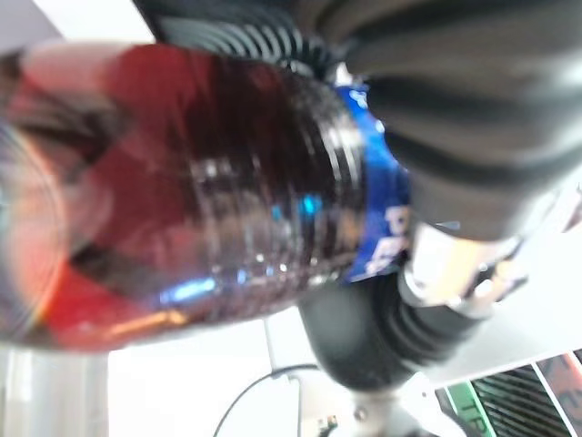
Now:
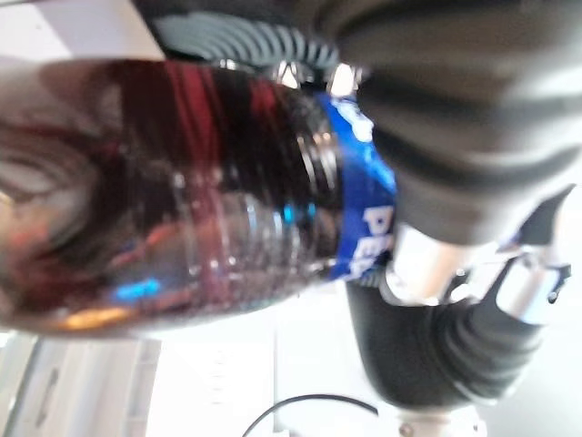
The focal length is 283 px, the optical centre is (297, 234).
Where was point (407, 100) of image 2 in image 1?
on the gripper
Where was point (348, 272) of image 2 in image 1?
on the gripper
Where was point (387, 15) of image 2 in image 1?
on the gripper
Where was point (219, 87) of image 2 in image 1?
on the gripper
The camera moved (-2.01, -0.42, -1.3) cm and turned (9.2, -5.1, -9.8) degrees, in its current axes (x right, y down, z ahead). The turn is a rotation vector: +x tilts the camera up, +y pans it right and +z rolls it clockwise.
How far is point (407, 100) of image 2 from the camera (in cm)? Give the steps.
Same point in image 1: it moves with the camera, so can't triangulate
Depth by eye ≈ 5.3 cm
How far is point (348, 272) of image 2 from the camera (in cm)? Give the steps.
Same point in image 1: it moves with the camera, so can't triangulate
Depth by eye ≈ 8.6 cm
